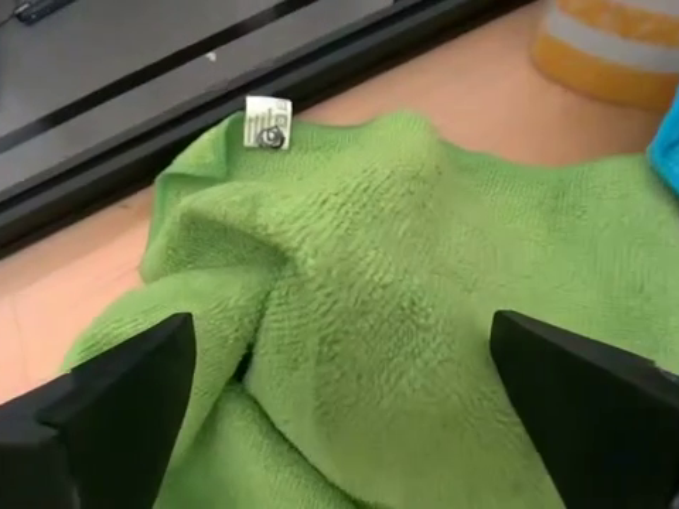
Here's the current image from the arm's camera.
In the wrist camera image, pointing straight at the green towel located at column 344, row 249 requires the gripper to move up.
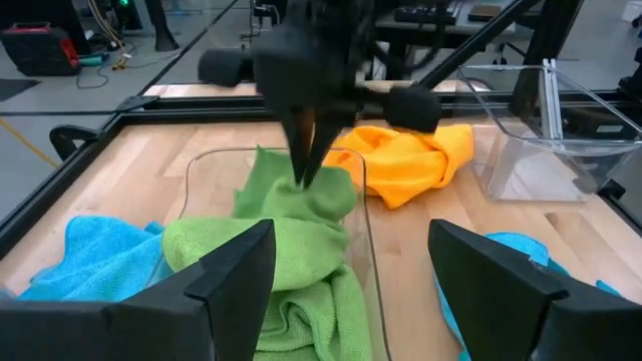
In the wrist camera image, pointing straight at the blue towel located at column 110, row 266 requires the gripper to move down.
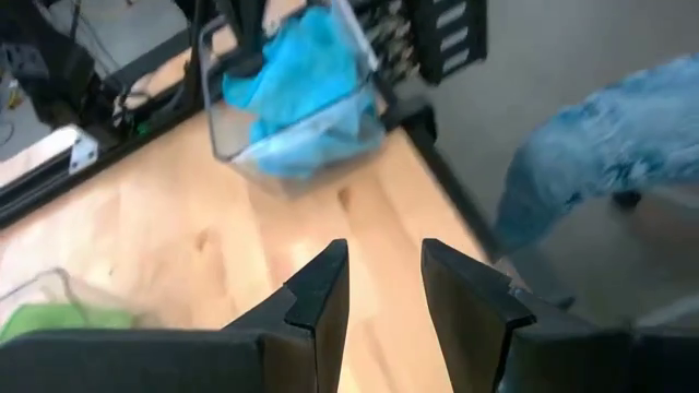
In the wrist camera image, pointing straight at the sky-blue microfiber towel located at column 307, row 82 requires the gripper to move up.
